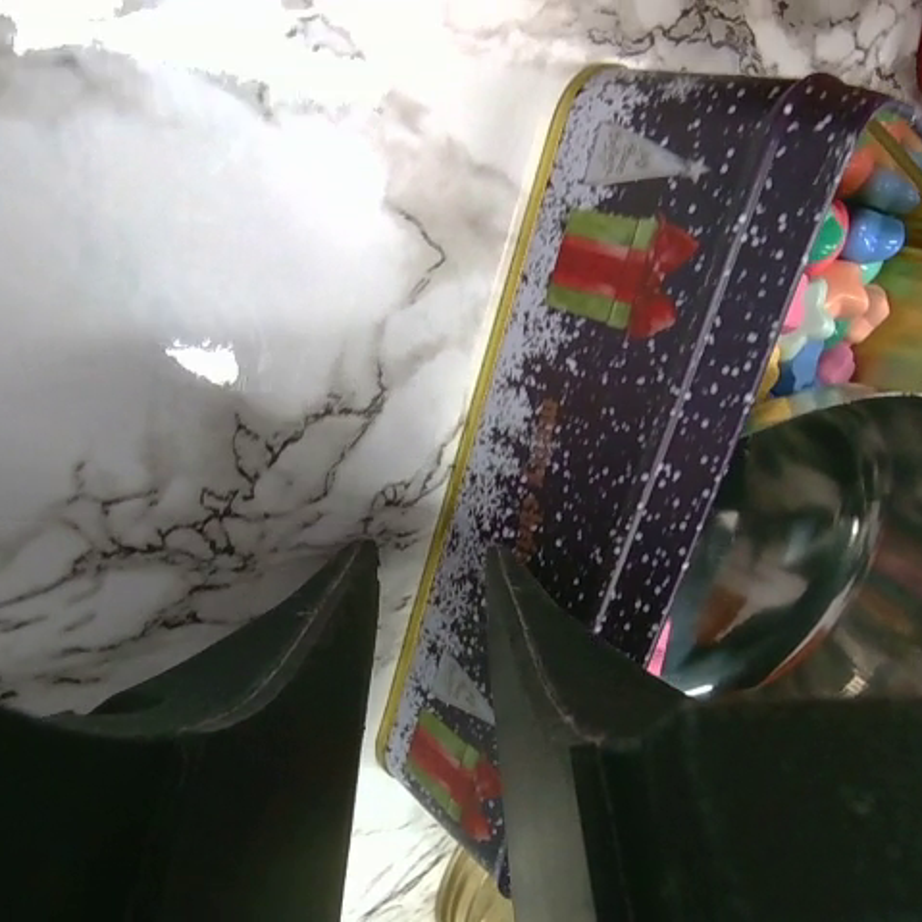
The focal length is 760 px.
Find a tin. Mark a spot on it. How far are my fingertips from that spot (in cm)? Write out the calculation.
Where the fingertips would meet: pixel (423, 564), depth ≈ 14.9 cm
Tin: pixel (684, 191), depth ≈ 12.5 cm
Ahead = object depth - fingertip depth = 12.5 - 14.9 = -2.4 cm
Right of the fingertips ≈ 4.4 cm
Down from the fingertips ≈ -6.5 cm
Total distance = √(ahead² + right² + down²) = √((-2.4)² + 4.4² + (-6.5)²) = 8.2 cm
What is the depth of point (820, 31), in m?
0.195
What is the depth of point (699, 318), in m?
0.123
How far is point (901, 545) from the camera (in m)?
0.233
